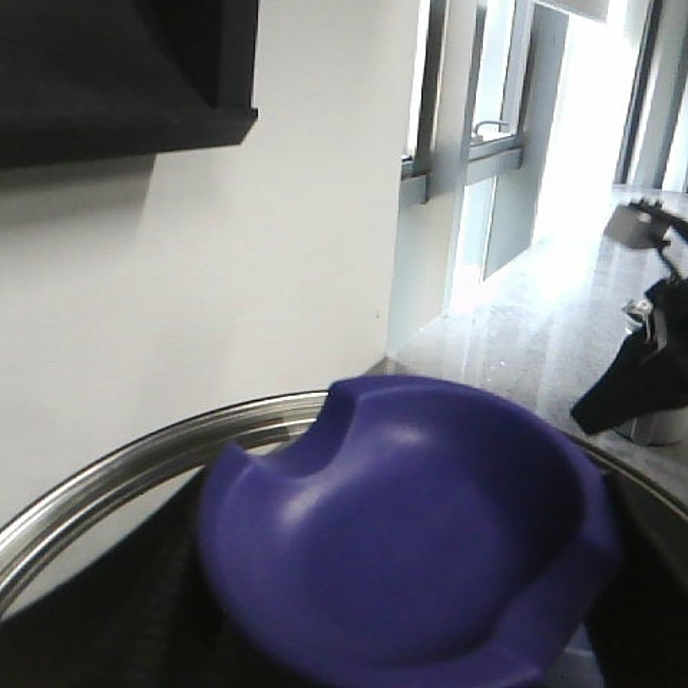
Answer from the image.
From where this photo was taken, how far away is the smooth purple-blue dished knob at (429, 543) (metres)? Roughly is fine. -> 0.10
